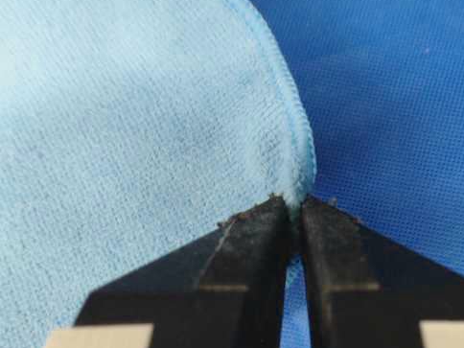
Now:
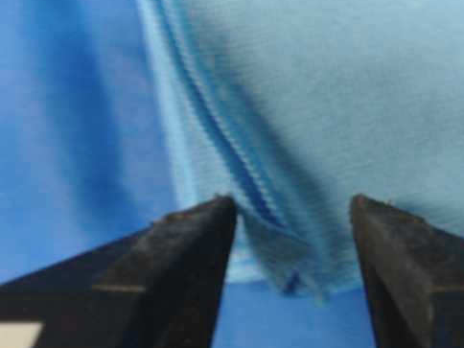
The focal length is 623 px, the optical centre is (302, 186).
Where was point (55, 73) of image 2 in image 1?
out of view
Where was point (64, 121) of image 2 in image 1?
out of view
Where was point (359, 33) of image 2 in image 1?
out of view
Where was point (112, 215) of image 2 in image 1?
out of view
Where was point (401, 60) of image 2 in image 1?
out of view
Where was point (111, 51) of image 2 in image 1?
out of view
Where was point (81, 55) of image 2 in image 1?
out of view
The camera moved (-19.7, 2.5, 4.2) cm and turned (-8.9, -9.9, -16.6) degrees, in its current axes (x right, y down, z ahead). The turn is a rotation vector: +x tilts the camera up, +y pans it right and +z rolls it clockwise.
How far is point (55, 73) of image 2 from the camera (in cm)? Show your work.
Match in image 1: out of view, so can't triangulate
Estimated depth ≈ 20.1 cm
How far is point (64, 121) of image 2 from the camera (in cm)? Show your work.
Match in image 1: out of view, so can't triangulate
Estimated depth ≈ 20.0 cm
